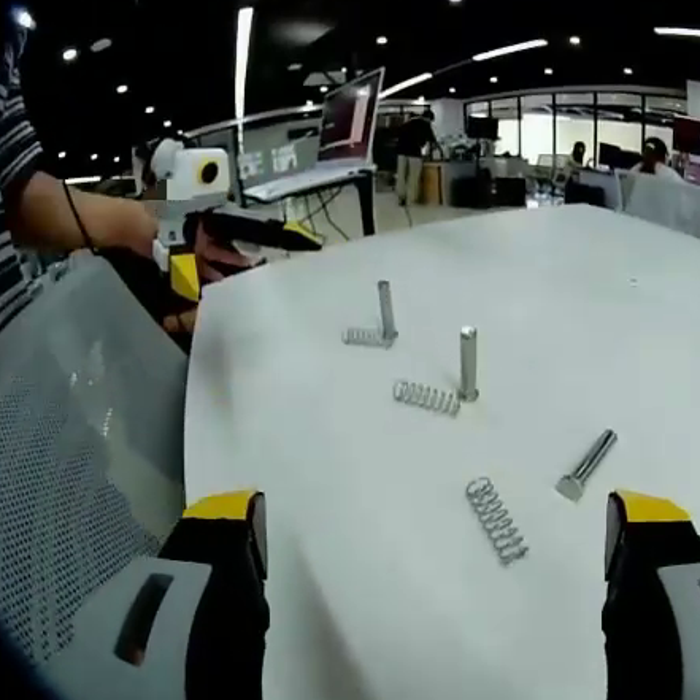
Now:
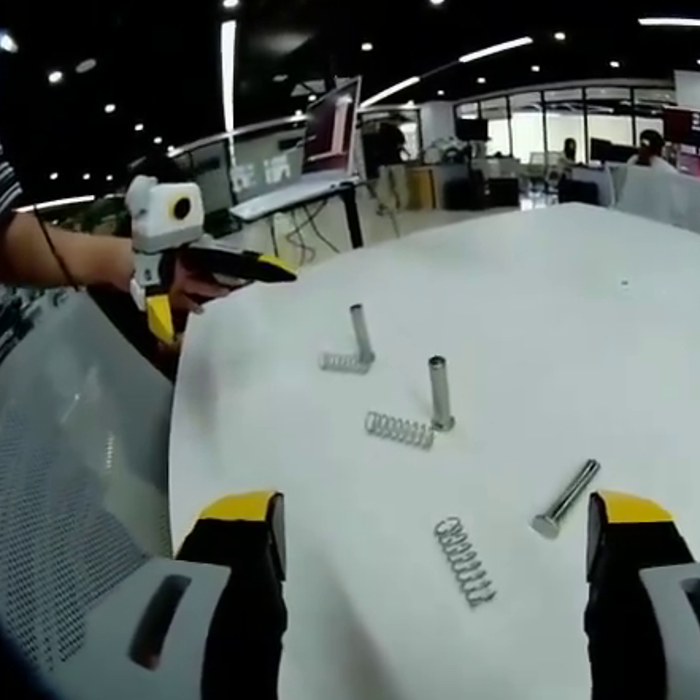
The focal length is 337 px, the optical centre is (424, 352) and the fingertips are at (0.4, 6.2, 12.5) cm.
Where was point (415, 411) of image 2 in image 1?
[441, 382]
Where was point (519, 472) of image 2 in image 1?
[542, 439]
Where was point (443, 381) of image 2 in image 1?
[472, 352]
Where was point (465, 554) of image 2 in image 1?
[497, 513]
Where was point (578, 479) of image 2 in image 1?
[597, 447]
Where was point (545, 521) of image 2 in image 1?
[570, 481]
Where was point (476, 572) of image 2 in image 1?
[508, 529]
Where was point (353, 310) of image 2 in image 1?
[380, 286]
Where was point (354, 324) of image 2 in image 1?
[381, 300]
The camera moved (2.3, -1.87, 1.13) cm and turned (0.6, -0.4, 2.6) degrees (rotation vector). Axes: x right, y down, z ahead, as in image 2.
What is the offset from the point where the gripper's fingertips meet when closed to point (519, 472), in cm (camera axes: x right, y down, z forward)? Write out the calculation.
Same point in image 1: (542, 439)
Lens distortion: small
Without the rotation = (542, 439) rotated by (-0.6, 0.4, -2.6) degrees = (549, 437)
Shift in y = 437 - 472 = -35 px
Pixels from centre = 437 - 352 = 85 px
Depth = (focal length * move down - pixels from centre * move ahead) / shift = (337 * (-1.87) - 85 * 1.13) / (-35) = (-630.19 - 96.05) / (-35) = -726.24 / (-35) = 20.7 cm
Right of the camera ≈ 6.3 cm
Down from the camera ≈ 7.9 cm
From the fingertips = (right, down, depth) - fingertips = (6.3, 7.9, 20.7) - (0.4, 6.2, 12.5) = (5.9, 1.7, 8.2) cm
If I closed now, would that point be between the fingertips? no
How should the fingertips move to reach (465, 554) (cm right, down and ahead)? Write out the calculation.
Same point in image 1: (497, 513)
Lens distortion: large, but it has little effect on this depth
Without the rotation = (497, 513) rotated by (-0.6, 0.4, -2.6) degrees = (507, 514)
Shift in x = 507 - 465 = 42 px
Pixels from centre = 507 - 424 = 83 px
Depth = (focal length * move right - pixels from centre * move ahead) / shift = (337 * 2.3 - 83 * 1.13) / 42 = (775.1 - 93.79) / 42 = 681.31 / 42 = 16.2 cm
Right of the camera ≈ 2.3 cm
Down from the camera ≈ 11.2 cm
From the fingertips = (right, down, depth) - fingertips = (2.3, 11.2, 16.2) - (0.4, 6.2, 12.5) = (1.9, 5.0, 3.7) cm
If I closed now, would that point be between the fingertips? no
